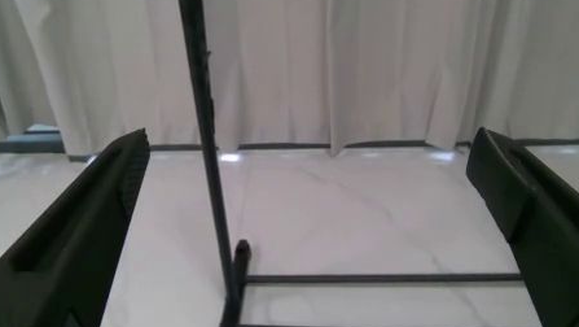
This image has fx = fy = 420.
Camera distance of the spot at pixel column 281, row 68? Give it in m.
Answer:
Approximately 1.49 m.
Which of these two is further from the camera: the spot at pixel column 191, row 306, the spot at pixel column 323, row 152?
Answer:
The spot at pixel column 323, row 152.
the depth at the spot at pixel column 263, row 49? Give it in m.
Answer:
Approximately 1.46 m.
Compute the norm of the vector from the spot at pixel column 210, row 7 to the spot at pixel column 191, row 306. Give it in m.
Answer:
Approximately 0.92 m.
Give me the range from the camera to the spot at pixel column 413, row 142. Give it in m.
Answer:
Approximately 1.60 m.
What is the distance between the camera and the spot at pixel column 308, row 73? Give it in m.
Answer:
Approximately 1.49 m.
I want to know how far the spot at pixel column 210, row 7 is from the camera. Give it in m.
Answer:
Approximately 1.35 m.
